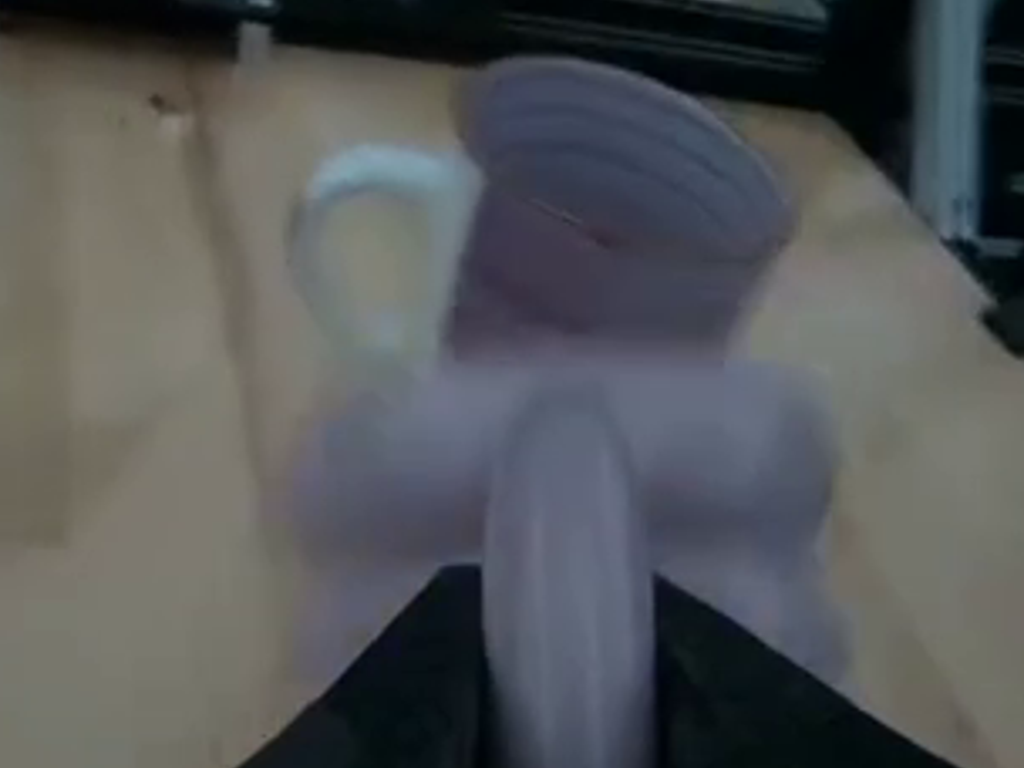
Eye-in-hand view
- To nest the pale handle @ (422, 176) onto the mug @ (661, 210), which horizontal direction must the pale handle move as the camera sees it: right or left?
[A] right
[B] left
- [A]
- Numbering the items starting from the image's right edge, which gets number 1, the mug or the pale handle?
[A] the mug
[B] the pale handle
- [A]
